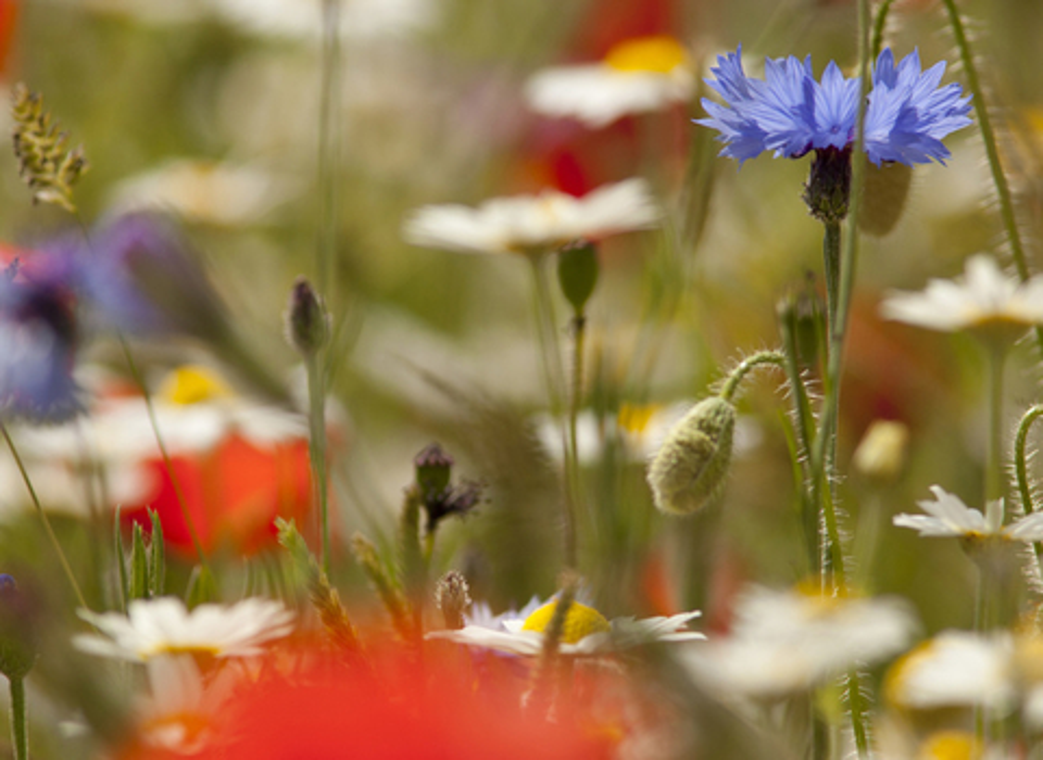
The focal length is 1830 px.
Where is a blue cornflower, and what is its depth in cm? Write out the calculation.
Position in the image: (833, 109)
Endpoints: (705, 107), (968, 111)
Apparent size = √((968 − 705)² + (111 − 107)²) = 263 px
Physical size ≈ 4.2 cm
Distance from the camera = focal length × physical size / apparent size = 1830 × 4.2 / 263 = 29.2 cm
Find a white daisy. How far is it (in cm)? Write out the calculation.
Position in the image: (574, 635)
Endpoints: (426, 637), (705, 637)
Apparent size = 705 − 426 = 279 px
Physical size ≈ 4.1 cm
Distance from the camera = focal length × physical size / apparent size = 1830 × 4.1 / 279 = 26.9 cm
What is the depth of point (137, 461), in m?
0.44
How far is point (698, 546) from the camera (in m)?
0.39
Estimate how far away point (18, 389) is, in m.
0.32
